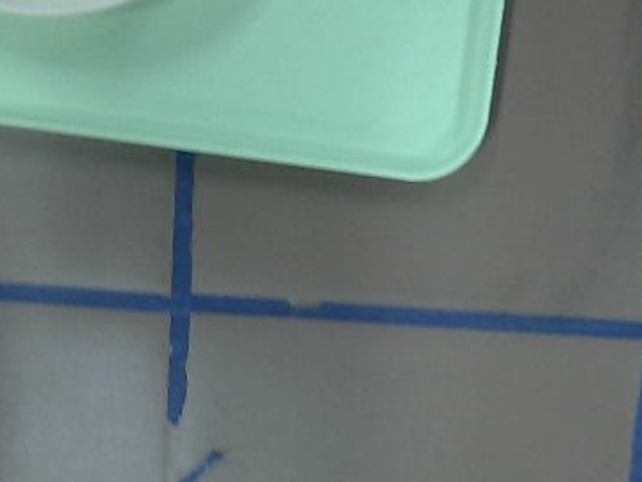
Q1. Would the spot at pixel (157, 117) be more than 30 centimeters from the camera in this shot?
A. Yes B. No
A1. A

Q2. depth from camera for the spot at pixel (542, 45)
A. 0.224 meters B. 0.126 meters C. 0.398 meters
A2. C

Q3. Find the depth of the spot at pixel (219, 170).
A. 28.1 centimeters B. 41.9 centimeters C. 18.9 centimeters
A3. B

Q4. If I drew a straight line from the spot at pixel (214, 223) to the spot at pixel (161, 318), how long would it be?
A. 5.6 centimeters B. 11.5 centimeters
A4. A

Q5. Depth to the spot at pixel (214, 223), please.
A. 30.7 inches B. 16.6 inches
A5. B

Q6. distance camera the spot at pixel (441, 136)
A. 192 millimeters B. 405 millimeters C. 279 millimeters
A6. B

